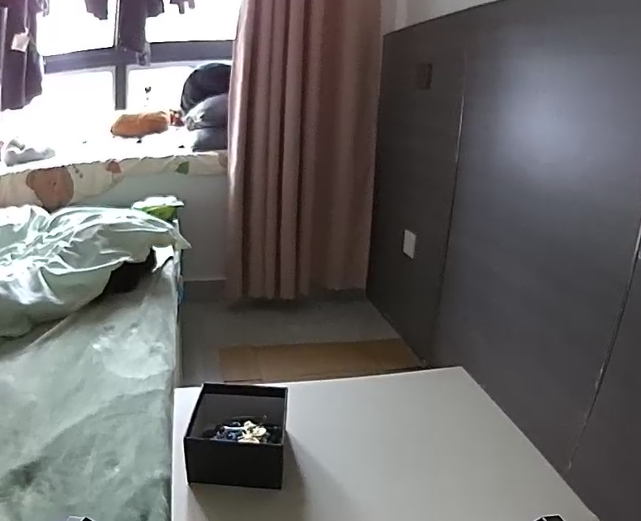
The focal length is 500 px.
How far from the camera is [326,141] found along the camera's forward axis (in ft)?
6.290

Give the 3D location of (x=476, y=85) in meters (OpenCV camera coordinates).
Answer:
(0.424, -0.502, 1.283)

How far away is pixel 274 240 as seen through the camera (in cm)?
193.3

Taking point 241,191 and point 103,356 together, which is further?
point 241,191

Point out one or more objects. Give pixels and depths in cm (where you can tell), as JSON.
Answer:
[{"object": "bright window", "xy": [113, 14]}, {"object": "grey table", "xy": [389, 484], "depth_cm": 48.1}, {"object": "black open box", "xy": [237, 435], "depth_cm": 49.6}]

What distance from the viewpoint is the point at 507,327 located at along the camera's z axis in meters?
1.164

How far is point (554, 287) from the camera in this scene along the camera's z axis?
99.6 cm

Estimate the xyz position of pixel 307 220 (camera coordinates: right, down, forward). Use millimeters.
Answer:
(-50, -156, 1950)

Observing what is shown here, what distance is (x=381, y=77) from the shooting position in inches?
76.75

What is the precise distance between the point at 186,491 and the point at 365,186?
1.690m

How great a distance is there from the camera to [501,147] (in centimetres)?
119.2

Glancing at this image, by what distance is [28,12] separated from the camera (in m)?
1.818

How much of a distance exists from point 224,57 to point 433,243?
1.808 meters

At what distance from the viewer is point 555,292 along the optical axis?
3.244 ft

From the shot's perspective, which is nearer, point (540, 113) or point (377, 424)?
point (377, 424)

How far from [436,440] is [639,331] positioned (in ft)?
1.563

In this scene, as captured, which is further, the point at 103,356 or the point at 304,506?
the point at 103,356

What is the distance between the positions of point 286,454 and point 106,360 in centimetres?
35.3
